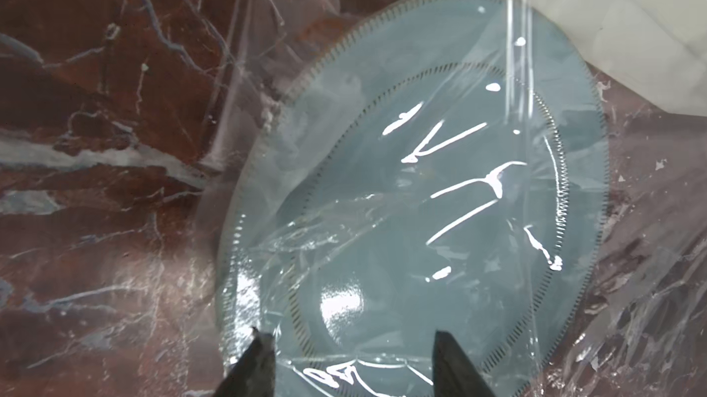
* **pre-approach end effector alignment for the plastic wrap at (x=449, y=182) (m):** 0.05 right and 0.01 up
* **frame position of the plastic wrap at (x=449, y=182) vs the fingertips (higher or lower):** higher
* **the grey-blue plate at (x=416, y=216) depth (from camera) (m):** 0.16
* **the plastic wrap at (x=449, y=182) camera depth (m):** 0.16
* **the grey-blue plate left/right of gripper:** right
